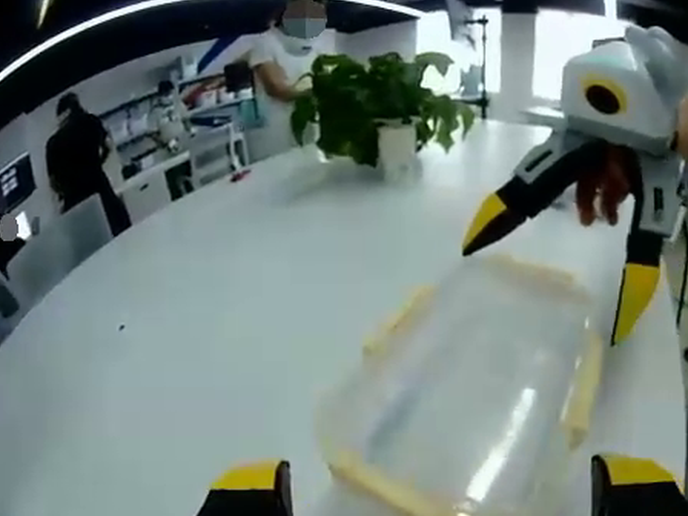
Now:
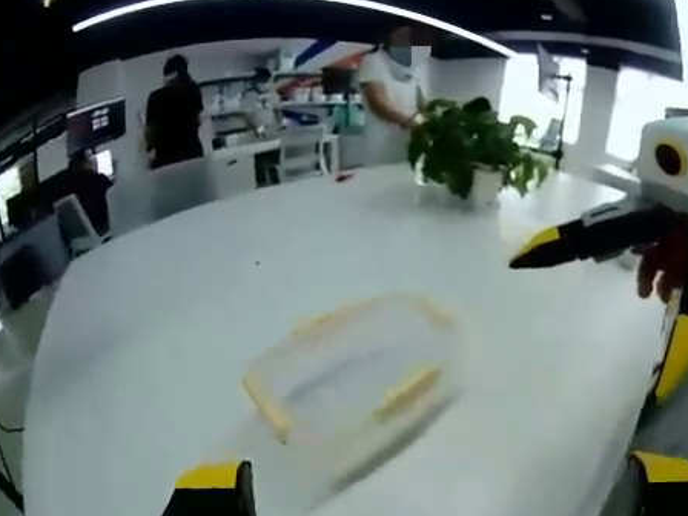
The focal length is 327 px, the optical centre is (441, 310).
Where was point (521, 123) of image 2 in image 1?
[432, 63]
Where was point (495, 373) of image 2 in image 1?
[442, 476]
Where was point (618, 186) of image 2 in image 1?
[544, 123]
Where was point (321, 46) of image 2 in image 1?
[222, 45]
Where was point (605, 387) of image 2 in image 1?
[628, 443]
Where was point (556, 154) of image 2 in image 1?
[481, 102]
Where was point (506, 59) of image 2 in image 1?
[415, 20]
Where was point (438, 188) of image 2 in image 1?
[344, 161]
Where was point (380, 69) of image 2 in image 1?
[272, 48]
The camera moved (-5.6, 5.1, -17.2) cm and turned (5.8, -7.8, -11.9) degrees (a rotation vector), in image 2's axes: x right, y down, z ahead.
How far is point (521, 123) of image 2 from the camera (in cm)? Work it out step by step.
Same point in image 1: (432, 63)
Lens distortion: too large to triangulate
Depth by eye ≈ 74.9 cm
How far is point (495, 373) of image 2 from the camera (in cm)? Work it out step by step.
Same point in image 1: (442, 476)
Lens distortion: too large to triangulate
Depth by eye ≈ 34.1 cm
